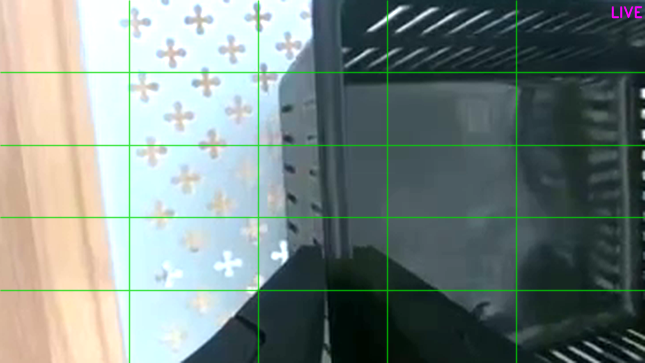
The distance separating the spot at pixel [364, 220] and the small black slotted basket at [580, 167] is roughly 8.0 cm.
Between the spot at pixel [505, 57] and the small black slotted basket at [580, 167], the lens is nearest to the spot at pixel [505, 57].
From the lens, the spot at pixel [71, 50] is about 25.6 cm away.
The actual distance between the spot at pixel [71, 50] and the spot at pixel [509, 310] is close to 21.3 cm.
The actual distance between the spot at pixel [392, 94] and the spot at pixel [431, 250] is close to 4.9 cm.
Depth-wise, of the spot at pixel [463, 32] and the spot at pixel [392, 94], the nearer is the spot at pixel [463, 32].
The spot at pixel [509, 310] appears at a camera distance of 18.8 cm.
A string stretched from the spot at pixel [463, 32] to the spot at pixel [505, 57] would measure 3.1 cm.
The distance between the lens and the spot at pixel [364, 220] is 16.8 cm.
